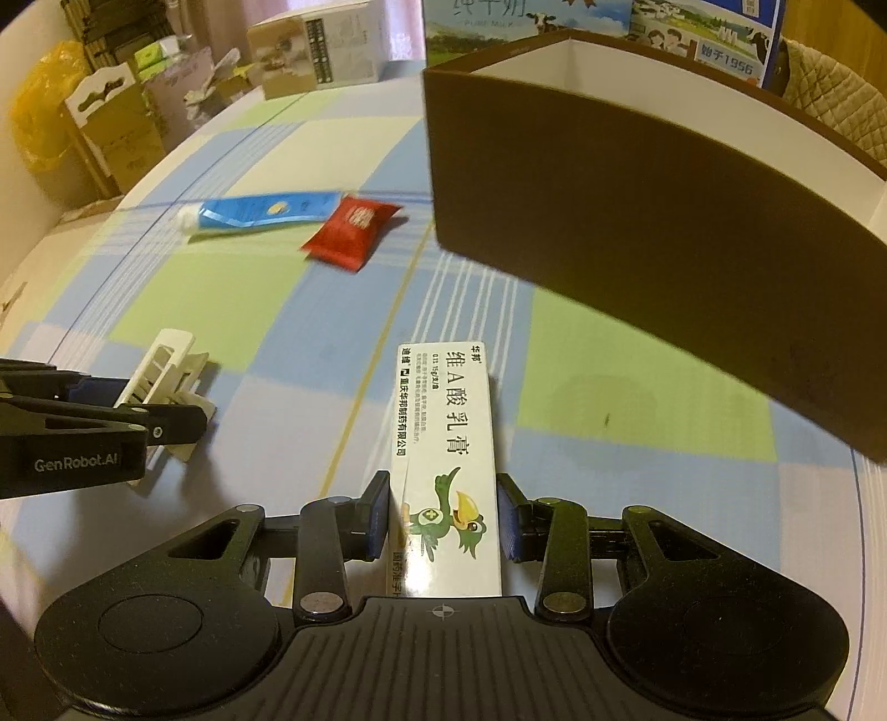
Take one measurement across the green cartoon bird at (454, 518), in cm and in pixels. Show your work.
Actual size ≈ 2.0 cm
Endpoints: (419, 535), (477, 507)
Apparent size = √((477 − 419)² + (535 − 507)²) = 64 px
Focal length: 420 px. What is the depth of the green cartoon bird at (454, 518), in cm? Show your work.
Depth = focal length × actual size ÷ apparent size = 420 × 2.0 ÷ 64 = 13.1 cm
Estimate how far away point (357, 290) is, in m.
0.241
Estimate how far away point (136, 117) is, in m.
0.728
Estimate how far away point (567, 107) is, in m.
0.140
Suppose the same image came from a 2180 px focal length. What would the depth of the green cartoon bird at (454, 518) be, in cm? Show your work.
Depth = focal length × actual size ÷ apparent size = 2180 × 2.0 ÷ 64 = 68.1 cm
